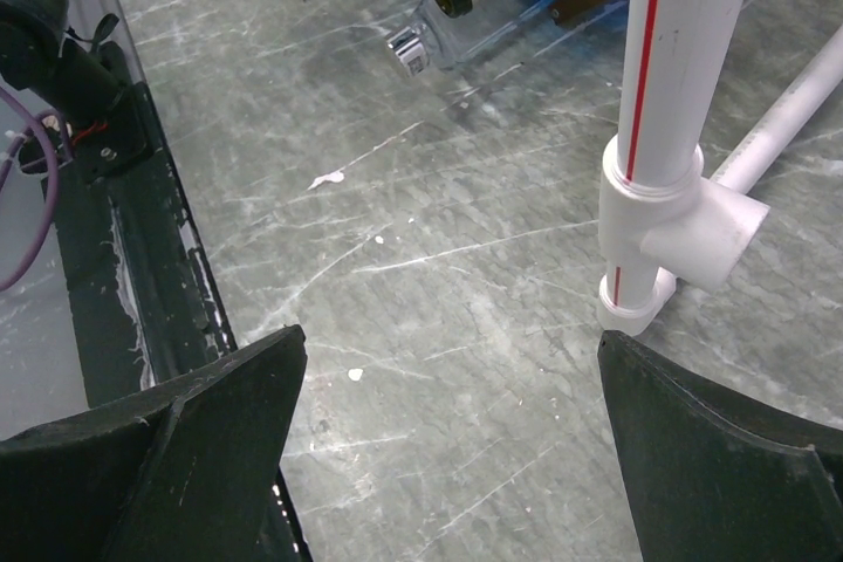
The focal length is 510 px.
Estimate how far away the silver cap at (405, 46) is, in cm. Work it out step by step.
Actual span ≈ 3.4 cm
Edges: (397, 31), (420, 73)
Span in pixels = √((420 − 397)² + (73 − 31)²) = 48 px
Depth = focal length × actual span / span in pixels = 510 × 3.4 / 48 = 36.1 cm
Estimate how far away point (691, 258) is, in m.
0.18
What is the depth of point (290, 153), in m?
0.46
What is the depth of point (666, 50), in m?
0.12
